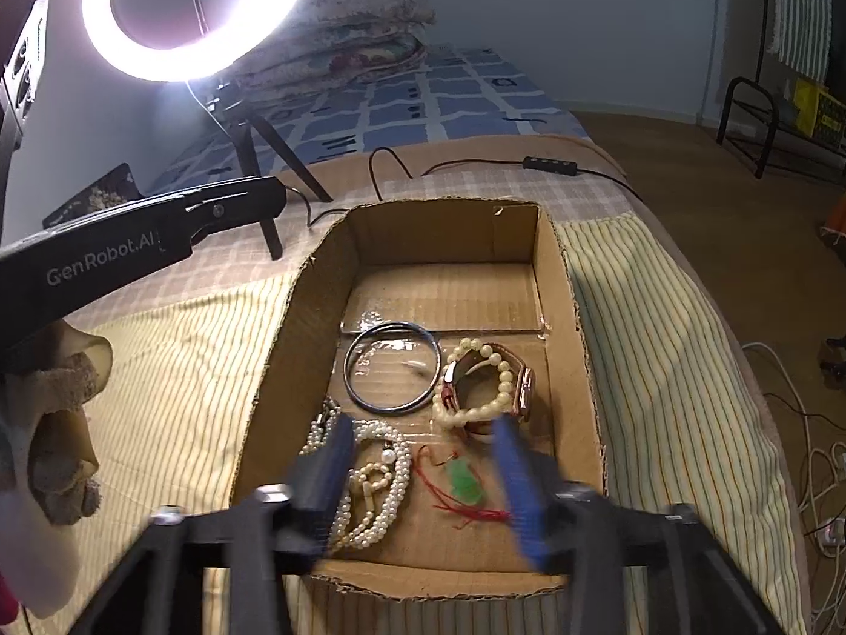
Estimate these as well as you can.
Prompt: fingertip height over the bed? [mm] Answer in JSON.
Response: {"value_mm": 98}

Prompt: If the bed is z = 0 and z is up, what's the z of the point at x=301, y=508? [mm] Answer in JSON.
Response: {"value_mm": 148}

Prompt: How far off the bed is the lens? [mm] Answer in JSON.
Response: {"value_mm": 220}

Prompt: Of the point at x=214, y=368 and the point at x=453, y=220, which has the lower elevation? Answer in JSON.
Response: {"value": "point at x=214, y=368"}

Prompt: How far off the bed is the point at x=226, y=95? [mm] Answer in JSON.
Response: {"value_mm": 172}

